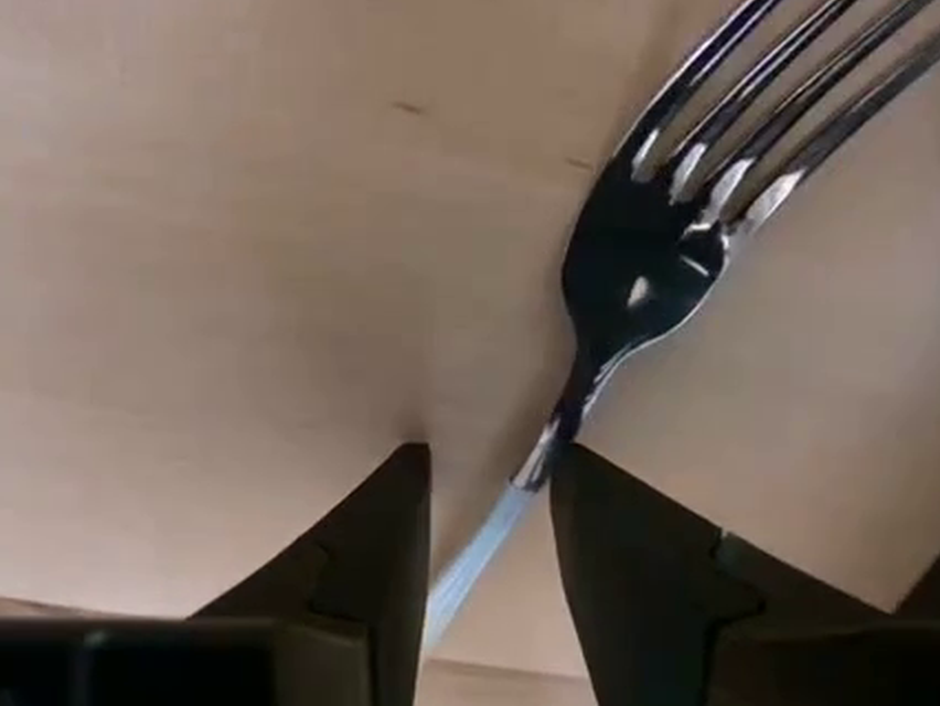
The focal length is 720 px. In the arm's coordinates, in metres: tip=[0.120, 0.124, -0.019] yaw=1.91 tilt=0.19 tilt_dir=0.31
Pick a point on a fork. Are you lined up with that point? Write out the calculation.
Fork: at (669, 221)
Where the gripper would land: (499, 467)
Gap right in the picture ≈ 0.017 m
Gap up in the picture ≈ 0.042 m
Picture right, in the arm's axes = (cos(yaw), sin(yaw)) = (cos(1.91), sin(1.91)) = (-0.333, 0.943)
Picture up, in the arm's axes = (-sin(yaw), cos(yaw)) = (-0.943, -0.333)
Move = gap right × picture right + gap up × picture up = 0.017 × (-0.333, 0.943) + 0.042 × (-0.943, -0.333) = (-0.045, 0.002) m
Target = tip + move = (0.120, 0.124) + (-0.045, 0.002) = (0.075, 0.126) m
Length of the move = √((-0.045)² + 0.002²) = 0.045 m
Lined up (within 0.02 m)? 0.045 ≥ 0.02, so no
